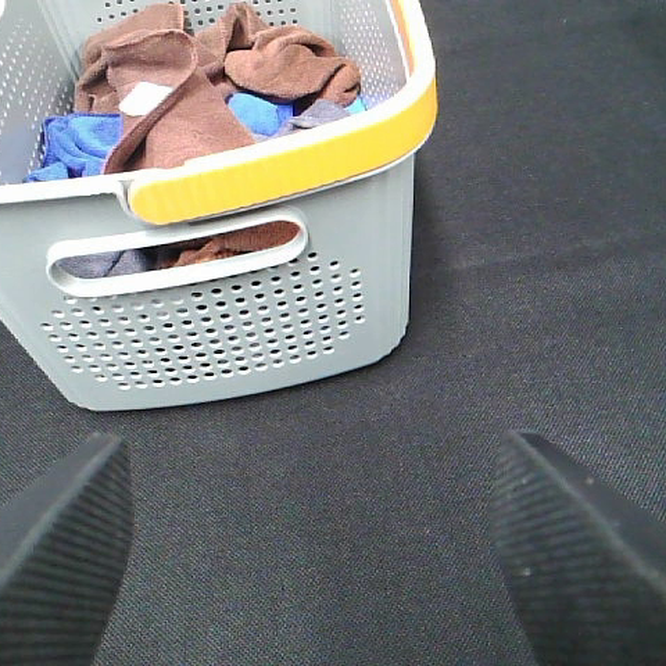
For alignment with the towel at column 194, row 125, what lateral step should the arm take?
For the fingers to line up with the towel, the hand should shift 70 millimetres left.

For alignment with the grey perforated basket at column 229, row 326, what lateral step should the arm take?
For the fingers to line up with the grey perforated basket, the hand should shift 39 millimetres left.

For alignment with the blue cloth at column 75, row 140, what lateral step should the arm take?
For the fingers to line up with the blue cloth, the hand should shift 161 millimetres left.

For alignment with the small white tag, what lateral step should the arm take?
For the fingers to line up with the small white tag, the hand should shift 108 millimetres left.

in gripper frame, up/down to the blue cloth?
Looking through the wrist camera, the vertical separation between the gripper's forward line and the blue cloth is 6 millimetres up.

How far forward must the end effector still travel before its fingertips draw level with the small white tag?
In the pointing direction, the distance still to close between the jaws and the small white tag is 385 millimetres.

